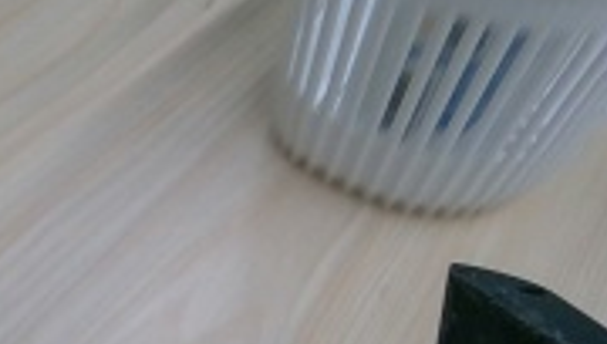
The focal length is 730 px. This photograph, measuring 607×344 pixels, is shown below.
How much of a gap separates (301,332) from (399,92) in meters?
0.081

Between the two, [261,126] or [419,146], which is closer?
[419,146]

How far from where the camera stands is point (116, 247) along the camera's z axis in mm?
241

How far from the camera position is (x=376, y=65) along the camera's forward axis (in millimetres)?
239

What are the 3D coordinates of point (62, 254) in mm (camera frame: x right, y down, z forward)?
(-80, 27, 234)

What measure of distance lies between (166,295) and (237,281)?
0.025 m

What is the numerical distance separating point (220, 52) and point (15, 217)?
0.406 ft

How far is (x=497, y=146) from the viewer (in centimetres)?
25.5

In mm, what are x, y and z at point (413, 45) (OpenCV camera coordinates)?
(30, -36, 229)

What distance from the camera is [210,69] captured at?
12.37 inches

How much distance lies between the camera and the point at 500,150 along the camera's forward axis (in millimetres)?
256

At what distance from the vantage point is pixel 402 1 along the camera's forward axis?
0.221 metres

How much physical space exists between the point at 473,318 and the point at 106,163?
19.4 centimetres

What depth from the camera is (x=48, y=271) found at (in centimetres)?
22.8

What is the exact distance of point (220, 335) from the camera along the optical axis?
0.228 metres

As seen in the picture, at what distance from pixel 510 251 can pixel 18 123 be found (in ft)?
0.612

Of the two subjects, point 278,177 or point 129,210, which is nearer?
point 129,210

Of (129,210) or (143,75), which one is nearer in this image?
(129,210)

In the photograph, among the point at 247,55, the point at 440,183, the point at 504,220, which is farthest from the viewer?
the point at 247,55

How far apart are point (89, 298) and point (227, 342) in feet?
0.152

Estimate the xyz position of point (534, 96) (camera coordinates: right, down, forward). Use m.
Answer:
(0.066, -0.021, 0.240)

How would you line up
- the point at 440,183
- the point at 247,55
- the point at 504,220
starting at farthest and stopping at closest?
the point at 247,55 → the point at 504,220 → the point at 440,183

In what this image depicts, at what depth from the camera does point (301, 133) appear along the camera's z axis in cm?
27.4
